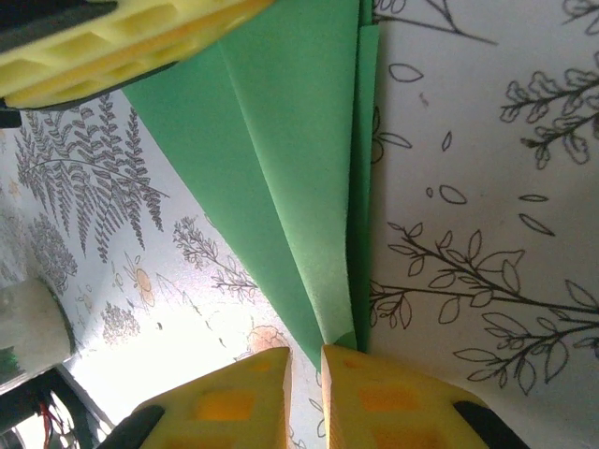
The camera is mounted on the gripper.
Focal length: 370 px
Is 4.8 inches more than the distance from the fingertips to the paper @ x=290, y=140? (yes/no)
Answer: yes
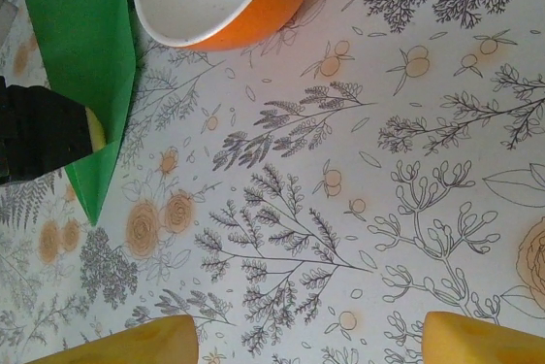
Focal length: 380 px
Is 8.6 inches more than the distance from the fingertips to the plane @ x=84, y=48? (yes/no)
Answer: no
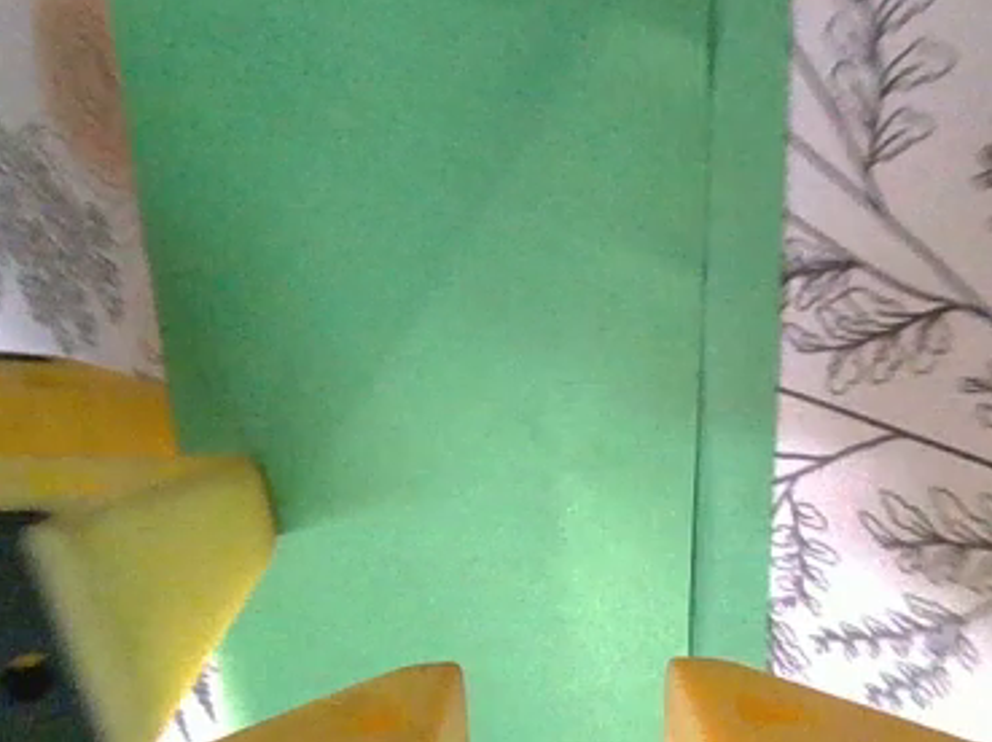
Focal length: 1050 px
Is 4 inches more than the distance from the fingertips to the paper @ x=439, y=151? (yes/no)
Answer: yes
